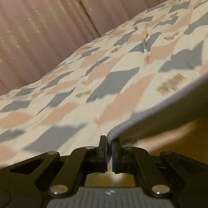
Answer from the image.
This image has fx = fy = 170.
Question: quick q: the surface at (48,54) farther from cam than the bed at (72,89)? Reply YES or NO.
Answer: YES

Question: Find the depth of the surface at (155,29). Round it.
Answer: Approximately 78 centimeters

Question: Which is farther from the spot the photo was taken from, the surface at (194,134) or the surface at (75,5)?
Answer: The surface at (75,5)

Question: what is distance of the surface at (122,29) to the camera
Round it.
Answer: Approximately 103 centimeters

